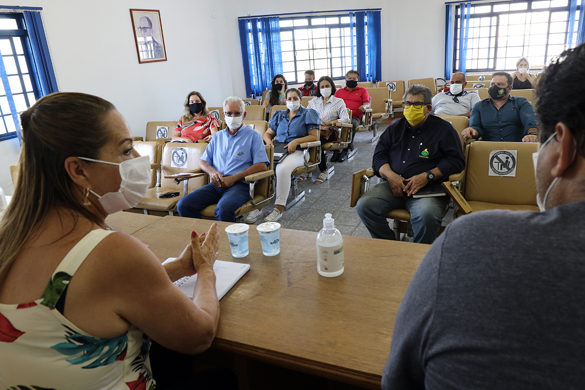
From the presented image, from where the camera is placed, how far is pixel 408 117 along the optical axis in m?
2.73

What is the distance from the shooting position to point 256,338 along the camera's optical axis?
103 cm

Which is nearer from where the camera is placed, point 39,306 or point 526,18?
point 39,306

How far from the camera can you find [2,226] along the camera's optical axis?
95 cm

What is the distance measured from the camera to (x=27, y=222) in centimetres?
91

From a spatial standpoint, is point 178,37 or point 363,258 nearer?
point 363,258

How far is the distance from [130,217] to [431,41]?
28.1 feet

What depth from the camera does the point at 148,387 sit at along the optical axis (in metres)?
1.01

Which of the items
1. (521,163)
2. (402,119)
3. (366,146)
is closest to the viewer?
(521,163)

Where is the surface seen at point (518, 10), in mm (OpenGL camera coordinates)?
(4859, 3959, -8133)

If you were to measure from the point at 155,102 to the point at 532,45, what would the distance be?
7991mm

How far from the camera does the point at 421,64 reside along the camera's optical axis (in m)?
8.90

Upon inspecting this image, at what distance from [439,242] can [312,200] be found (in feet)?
11.8

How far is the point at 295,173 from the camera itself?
13.1ft

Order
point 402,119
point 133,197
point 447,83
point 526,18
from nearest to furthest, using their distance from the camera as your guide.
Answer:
point 133,197 < point 402,119 < point 447,83 < point 526,18

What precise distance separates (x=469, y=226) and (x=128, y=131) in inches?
37.0

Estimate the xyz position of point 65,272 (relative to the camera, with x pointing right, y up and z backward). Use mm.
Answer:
(-507, -173, -846)

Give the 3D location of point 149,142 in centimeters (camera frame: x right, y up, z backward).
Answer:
(-140, 52, -371)

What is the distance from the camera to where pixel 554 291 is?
19.5 inches

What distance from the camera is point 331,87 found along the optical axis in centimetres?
552

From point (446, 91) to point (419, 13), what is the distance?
4271mm

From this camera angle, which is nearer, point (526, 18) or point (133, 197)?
point (133, 197)

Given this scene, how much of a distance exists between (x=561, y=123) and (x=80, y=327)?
3.37 feet
